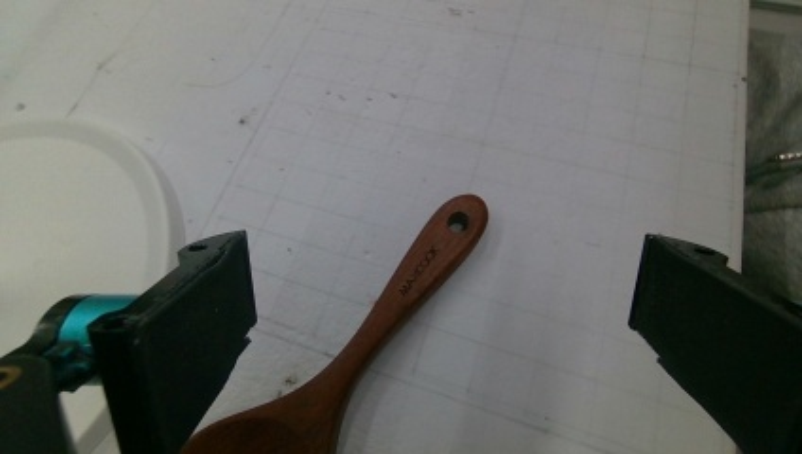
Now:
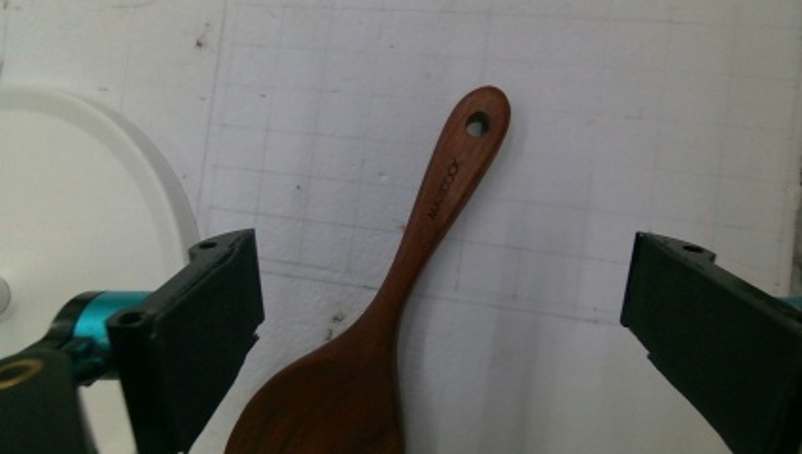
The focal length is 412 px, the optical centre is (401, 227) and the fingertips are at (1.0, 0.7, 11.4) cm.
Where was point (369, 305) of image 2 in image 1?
[324, 369]
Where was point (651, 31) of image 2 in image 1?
[611, 180]
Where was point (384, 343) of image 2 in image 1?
[330, 410]
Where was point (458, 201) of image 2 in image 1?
[430, 284]
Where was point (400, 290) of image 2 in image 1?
[358, 358]
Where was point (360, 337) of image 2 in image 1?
[307, 398]
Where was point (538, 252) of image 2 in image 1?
[497, 349]
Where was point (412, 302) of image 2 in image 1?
[368, 376]
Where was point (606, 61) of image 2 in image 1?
[573, 196]
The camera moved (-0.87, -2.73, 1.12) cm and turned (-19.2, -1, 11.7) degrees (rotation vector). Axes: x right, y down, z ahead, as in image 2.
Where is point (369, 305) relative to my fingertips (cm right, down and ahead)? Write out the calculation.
Match in image 1: (324, 369)
Lens distortion: small
Corrected for the turn = (324, 369) rotated by (19.2, 1, -11.7) degrees = (351, 237)
Disparity in y = 237 - 305 = -68 px
Pixels from centre = 237 - 227 = 10 px
Depth = (focal length * move down - pixels from centre * move ahead) / disparity = (412 * (-2.73) - 10 * 1.12) / (-68) = (-1124.76 - 11.2) / (-68) = -1135.96 / (-68) = 16.7 cm
Right of the camera = (x - centre x) * depth / focal length = (369 - 401) * 16.7 / 412 = -1.3 cm
Down from the camera = (y - centre y) * depth / focal length = (305 - 227) * 16.7 / 412 = 3.2 cm
From the fingertips = (right, down, depth) - fingertips = (-1.3, 3.2, 16.7) - (1.0, 0.7, 11.4) = (-2.3, 2.5, 5.3) cm
Between the fingers? no
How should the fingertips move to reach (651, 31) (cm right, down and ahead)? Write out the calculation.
Match in image 1: (611, 180)
Lens distortion: small
Corrected for the turn = (611, 180) rotated by (19.2, 1, -11.7) degrees = (616, -22)
Disparity in y = -22 - 31 = -53 px
Pixels from centre = -22 - 227 = -249 px
Depth = (focal length * move down - pixels from centre * move ahead) / disparity = (412 * (-2.73) - (-249) * 1.12) / (-53) = (-1124.76 - (-278.88)) / (-53) = -845.88 / (-53) = 16.0 cm
Right of the camera: about 9.9 cm
Down from the camera: about -7.7 cm
From the fingertips = (right, down, depth) - fingertips = (9.9, -7.7, 16.0) - (1.0, 0.7, 11.4) = (8.9, -8.4, 4.6) cm
Between the fingers? no
